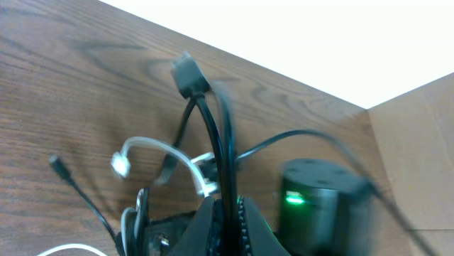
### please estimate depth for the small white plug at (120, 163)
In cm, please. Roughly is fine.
31 centimetres

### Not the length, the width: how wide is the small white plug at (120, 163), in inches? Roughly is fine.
1 inch

